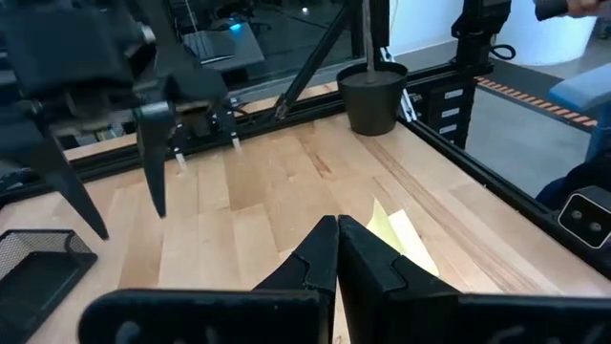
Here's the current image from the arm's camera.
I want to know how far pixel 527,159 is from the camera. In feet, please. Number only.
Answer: 5.3
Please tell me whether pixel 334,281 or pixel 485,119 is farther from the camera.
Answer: pixel 485,119
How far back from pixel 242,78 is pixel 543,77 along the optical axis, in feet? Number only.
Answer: 5.1
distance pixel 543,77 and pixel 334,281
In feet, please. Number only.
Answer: 9.9
